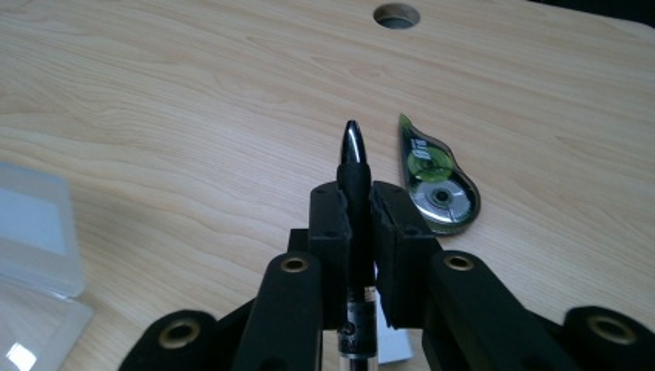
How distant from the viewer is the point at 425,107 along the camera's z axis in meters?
0.283

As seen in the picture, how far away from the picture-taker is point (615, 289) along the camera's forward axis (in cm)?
20.0

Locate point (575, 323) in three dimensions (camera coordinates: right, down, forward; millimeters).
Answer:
(41, 23, 55)

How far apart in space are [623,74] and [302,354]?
0.391 m

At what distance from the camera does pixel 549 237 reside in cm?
21.8

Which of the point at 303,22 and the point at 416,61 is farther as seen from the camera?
the point at 303,22

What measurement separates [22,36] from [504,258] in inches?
19.32

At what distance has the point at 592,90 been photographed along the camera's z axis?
29.1 centimetres

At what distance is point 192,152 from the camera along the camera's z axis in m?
0.260

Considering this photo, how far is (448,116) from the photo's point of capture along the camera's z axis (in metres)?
0.276

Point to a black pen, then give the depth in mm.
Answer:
[354, 166], 107 mm

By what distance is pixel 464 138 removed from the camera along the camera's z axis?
0.864 feet

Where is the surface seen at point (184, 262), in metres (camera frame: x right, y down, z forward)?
(-0.090, 0.049, 0.213)

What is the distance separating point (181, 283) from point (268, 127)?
0.436ft

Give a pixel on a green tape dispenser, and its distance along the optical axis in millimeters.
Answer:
[436,178], 225 millimeters

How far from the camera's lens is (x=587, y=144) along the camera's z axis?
0.849ft

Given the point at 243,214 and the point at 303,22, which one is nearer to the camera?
the point at 243,214

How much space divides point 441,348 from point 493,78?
29.5 cm

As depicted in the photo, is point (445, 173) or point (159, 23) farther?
point (159, 23)
